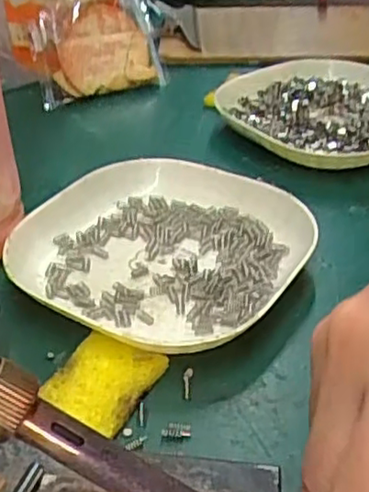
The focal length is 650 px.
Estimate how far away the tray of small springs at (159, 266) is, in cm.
34.0
